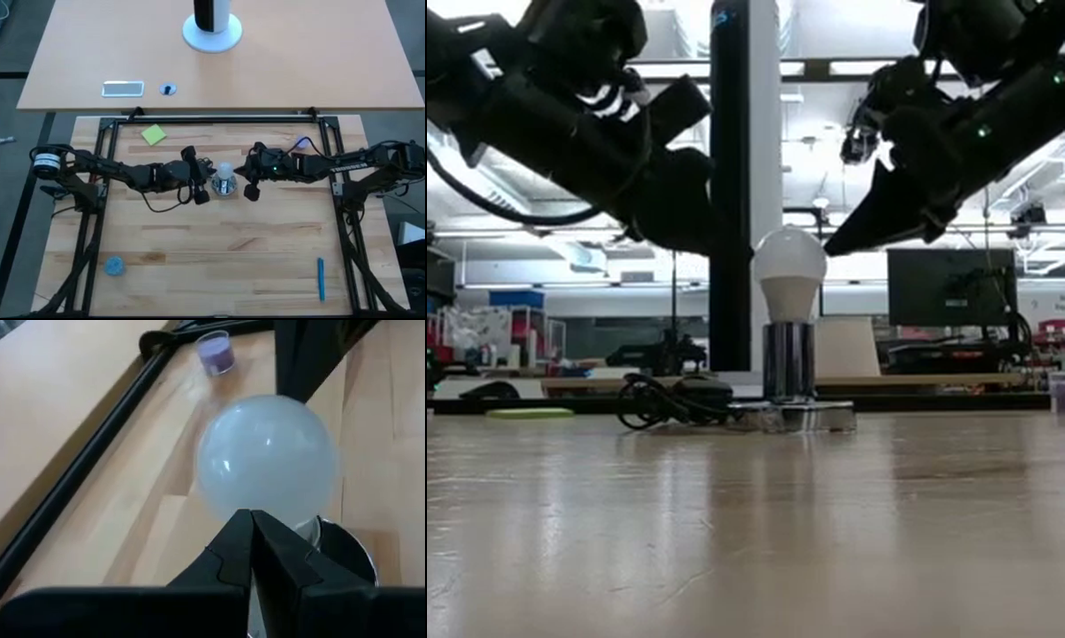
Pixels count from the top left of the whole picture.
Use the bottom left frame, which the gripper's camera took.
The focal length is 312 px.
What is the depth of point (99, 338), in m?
0.700
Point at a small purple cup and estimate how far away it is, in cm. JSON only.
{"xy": [213, 353], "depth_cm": 43.2}
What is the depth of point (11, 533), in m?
0.354
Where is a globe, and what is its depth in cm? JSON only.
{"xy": [268, 456], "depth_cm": 12.1}
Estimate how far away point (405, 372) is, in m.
0.335
